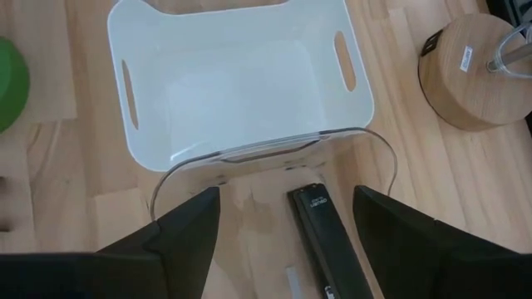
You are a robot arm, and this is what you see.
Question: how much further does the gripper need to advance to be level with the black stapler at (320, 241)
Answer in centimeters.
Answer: 9.8 cm

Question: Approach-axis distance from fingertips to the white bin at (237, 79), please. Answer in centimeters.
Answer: 20.0 cm

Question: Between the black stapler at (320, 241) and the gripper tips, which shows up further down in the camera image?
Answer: The black stapler at (320, 241)

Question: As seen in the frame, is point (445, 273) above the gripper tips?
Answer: No

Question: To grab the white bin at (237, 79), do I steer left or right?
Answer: Left

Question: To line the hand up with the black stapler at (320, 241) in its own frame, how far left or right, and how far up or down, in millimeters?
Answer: 39 mm right; 101 mm down

